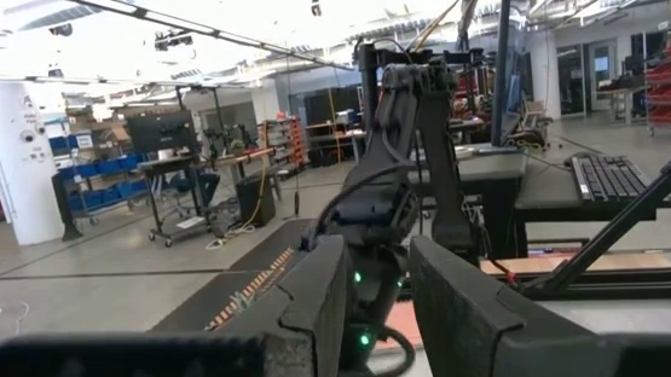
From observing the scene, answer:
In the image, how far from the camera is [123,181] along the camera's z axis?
528.8cm

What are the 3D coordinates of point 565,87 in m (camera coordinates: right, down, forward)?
(3.076, -1.353, 5.138)

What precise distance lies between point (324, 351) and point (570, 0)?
6.26 metres

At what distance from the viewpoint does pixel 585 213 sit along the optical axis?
5.475 feet

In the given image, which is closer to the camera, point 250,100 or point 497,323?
point 497,323

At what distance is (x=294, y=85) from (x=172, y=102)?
68.34 inches

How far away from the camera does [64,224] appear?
5.04 m

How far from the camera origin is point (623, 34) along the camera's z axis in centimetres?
500.8

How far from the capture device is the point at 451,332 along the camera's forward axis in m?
0.07

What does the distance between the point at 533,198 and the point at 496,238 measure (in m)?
0.27

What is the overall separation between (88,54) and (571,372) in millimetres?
6111

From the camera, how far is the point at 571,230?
1.80 meters

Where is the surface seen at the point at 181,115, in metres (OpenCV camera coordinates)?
(-1.804, -0.862, 4.612)

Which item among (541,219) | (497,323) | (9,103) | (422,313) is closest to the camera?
(497,323)

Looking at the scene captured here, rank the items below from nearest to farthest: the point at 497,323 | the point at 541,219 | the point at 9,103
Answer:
the point at 497,323 → the point at 541,219 → the point at 9,103

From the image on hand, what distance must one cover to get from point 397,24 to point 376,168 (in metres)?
5.38

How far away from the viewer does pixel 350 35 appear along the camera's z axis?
5320 mm

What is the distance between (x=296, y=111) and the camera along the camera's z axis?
5.76 metres

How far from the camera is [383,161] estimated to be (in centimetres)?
39.7

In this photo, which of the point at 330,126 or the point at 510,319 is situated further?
the point at 330,126

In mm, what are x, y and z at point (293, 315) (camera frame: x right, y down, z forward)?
(-7, 21, 63)

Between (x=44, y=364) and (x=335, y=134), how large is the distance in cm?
580.9

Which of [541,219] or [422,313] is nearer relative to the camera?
[422,313]
